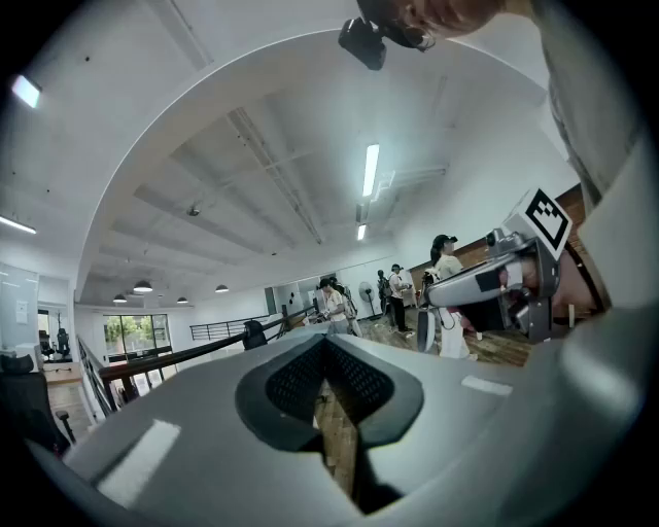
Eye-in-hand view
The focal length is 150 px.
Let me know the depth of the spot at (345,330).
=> Approx. 243 centimetres.
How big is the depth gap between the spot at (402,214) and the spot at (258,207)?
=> Approx. 124 centimetres.
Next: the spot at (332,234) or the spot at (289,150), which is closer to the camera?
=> The spot at (289,150).
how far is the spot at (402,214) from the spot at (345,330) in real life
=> Approx. 432 centimetres.
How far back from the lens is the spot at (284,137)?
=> Approx. 192 centimetres.
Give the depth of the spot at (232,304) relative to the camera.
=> Approx. 639 centimetres.
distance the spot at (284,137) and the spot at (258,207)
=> Approx. 210 centimetres.
